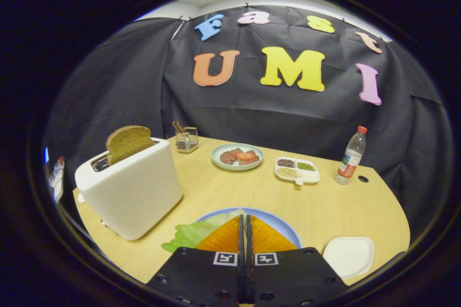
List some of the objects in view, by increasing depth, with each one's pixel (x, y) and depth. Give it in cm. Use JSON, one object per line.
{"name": "blue plate", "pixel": [276, 223], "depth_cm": 23.3}
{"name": "plastic bottle", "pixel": [355, 148], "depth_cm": 34.3}
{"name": "white divided tray", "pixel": [306, 176], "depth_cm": 42.5}
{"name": "brown meat piece", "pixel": [228, 157], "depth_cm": 50.8}
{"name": "tomato slice", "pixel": [245, 156], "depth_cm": 50.8}
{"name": "yellow letter m", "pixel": [308, 62], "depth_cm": 52.3}

